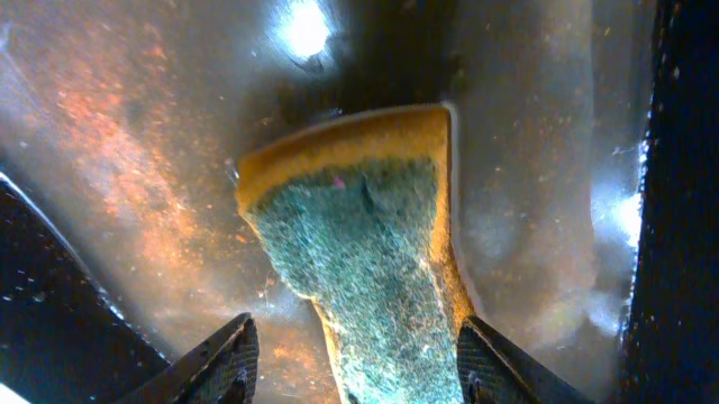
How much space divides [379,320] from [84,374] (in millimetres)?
97

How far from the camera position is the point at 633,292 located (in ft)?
0.379

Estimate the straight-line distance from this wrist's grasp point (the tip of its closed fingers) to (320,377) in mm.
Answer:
71

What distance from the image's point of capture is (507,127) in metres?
0.094

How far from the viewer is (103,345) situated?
0.123 meters

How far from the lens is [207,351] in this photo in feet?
0.235

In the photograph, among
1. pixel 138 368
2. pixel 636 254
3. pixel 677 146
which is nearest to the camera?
pixel 677 146

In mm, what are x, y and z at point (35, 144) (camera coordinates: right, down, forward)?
(-89, -16, 100)

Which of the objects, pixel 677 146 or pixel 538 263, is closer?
pixel 677 146

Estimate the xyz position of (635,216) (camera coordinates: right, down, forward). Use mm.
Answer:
(80, 4, 103)

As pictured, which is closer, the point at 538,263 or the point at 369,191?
the point at 369,191

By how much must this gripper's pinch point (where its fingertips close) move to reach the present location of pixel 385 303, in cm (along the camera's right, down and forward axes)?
(0.9, -0.5, 1.1)

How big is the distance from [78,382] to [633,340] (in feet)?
0.601

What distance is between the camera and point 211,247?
11.8cm

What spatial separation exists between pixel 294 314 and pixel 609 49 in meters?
0.121

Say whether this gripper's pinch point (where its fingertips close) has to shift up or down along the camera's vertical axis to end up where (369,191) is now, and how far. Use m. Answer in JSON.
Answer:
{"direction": "up", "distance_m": 0.037}

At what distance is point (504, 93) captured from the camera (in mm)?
89

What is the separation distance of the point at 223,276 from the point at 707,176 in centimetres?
13.5

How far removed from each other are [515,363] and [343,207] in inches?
1.93

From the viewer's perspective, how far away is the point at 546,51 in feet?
0.275

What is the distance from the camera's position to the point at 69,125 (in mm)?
97

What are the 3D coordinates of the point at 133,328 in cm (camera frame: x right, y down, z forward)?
(-8.2, 4.7, 13.3)

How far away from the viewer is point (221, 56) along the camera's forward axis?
0.288ft

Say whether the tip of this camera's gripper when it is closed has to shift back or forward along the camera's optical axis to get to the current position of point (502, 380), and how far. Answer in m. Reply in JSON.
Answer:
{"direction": "back", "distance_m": 0.028}

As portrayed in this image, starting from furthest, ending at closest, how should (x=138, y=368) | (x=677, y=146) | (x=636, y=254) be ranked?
(x=138, y=368), (x=636, y=254), (x=677, y=146)
